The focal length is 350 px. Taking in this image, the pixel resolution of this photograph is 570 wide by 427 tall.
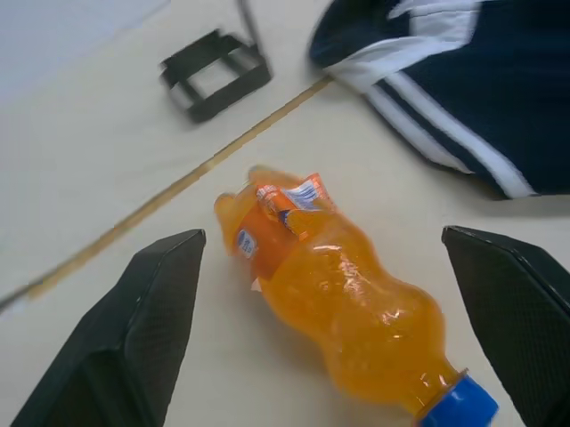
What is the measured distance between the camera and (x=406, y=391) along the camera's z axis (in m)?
0.133

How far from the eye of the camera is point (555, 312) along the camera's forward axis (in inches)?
2.39

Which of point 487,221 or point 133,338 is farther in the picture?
point 487,221

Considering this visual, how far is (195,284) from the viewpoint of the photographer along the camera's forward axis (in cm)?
9.5

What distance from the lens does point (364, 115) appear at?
0.277 meters

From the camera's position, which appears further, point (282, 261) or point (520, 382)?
point (282, 261)

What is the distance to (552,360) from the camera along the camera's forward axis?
0.201 ft

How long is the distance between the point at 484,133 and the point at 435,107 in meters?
0.042

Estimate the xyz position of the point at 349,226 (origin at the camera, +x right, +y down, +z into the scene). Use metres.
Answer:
(0.031, 0.006, 0.170)

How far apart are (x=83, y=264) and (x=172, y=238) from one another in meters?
0.228

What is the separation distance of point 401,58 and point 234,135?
0.151 metres

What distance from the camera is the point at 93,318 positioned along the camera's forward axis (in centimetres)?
6.1

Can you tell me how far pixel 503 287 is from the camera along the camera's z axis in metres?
0.075

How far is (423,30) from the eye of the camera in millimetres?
292

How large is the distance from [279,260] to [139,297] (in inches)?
4.20

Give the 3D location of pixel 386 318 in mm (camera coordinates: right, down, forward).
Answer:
(40, 41, 139)

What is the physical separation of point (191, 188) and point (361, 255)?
0.173 metres

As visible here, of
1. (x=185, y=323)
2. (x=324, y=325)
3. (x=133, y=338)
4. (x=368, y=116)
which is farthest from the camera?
(x=368, y=116)

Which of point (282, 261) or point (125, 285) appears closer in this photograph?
point (125, 285)

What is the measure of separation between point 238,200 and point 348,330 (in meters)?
0.092

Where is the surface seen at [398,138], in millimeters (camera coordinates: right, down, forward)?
(82, -56, 254)

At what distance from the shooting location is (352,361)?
0.140 m

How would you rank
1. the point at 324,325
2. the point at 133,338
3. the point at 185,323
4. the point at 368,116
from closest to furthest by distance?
the point at 133,338 → the point at 185,323 → the point at 324,325 → the point at 368,116
